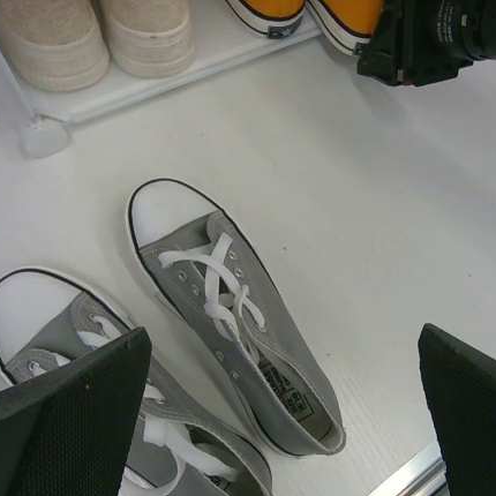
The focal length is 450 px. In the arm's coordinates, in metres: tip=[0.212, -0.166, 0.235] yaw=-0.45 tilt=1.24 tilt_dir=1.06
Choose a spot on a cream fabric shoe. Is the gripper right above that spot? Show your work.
Cream fabric shoe: pixel (149, 31)
Going straight down, the gripper lands at: (243, 394)
Gap right in the image: about -0.089 m
Gap up in the image: about 0.298 m
Image right, in the arm's axes = (cos(yaw), sin(yaw)) = (cos(-0.45), sin(-0.45)) = (0.900, -0.435)
Image up, in the arm's axes = (-sin(yaw), cos(yaw)) = (0.435, 0.900)
Move = gap right * image right + gap up * image up = -0.089 * (0.900, -0.435) + 0.298 * (0.435, 0.900) = (0.050, 0.307) m
Target = tip + move = (0.212, -0.166) + (0.050, 0.307) = (0.262, 0.141) m
Length of the move = sqrt(0.050^2 + 0.307^2) = 0.311 m
Lined up (within 0.02 m)? 0.311 >= 0.02, so no
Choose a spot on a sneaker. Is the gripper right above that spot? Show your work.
Sneaker: pixel (44, 320)
Going straight down, the gripper lands at: (243, 394)
Gap right in the image: about -0.139 m
Gap up in the image: about 0.048 m
Image right, in the arm's axes = (cos(yaw), sin(yaw)) = (cos(-0.45), sin(-0.45)) = (0.900, -0.435)
Image up, in the arm's axes = (-sin(yaw), cos(yaw)) = (0.435, 0.900)
Move = gap right * image right + gap up * image up = -0.139 * (0.900, -0.435) + 0.048 * (0.435, 0.900) = (-0.104, 0.104) m
Target = tip + move = (0.212, -0.166) + (-0.104, 0.104) = (0.108, -0.062) m
Length of the move = sqrt((-0.104)^2 + 0.104^2) = 0.147 m
Lined up (within 0.02 m)? 0.147 >= 0.02, so no
